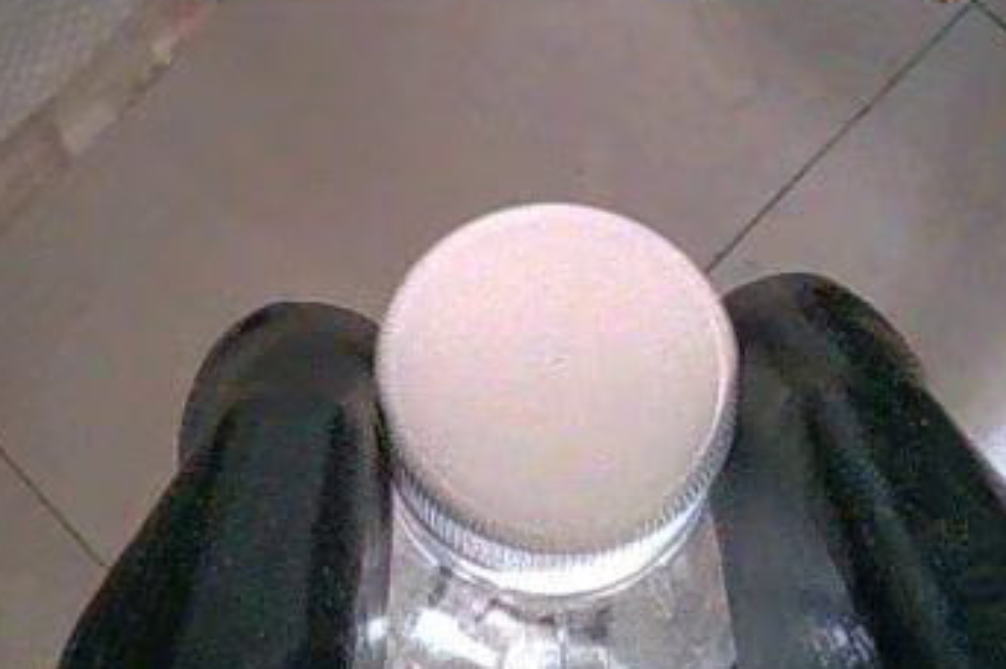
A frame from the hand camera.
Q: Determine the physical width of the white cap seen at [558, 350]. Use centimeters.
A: about 2.5 centimeters
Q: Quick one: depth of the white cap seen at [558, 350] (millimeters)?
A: about 88 millimeters
